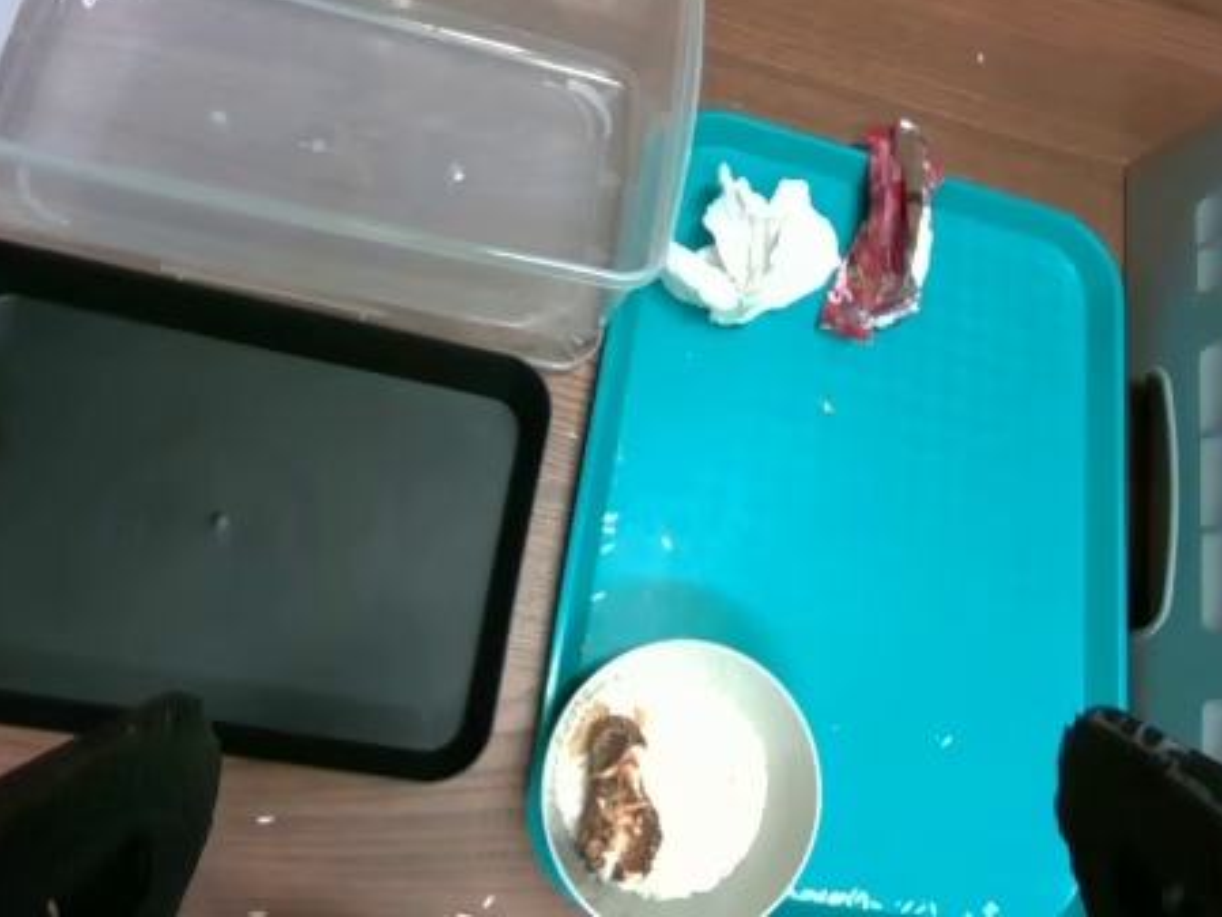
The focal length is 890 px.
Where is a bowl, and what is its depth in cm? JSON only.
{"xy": [673, 662], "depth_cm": 41.1}
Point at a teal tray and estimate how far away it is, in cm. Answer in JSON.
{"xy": [847, 518], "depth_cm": 46.5}
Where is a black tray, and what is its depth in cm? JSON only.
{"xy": [170, 485], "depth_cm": 39.1}
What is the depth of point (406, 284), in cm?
38.7
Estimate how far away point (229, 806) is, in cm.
36.6
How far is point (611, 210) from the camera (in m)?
0.476
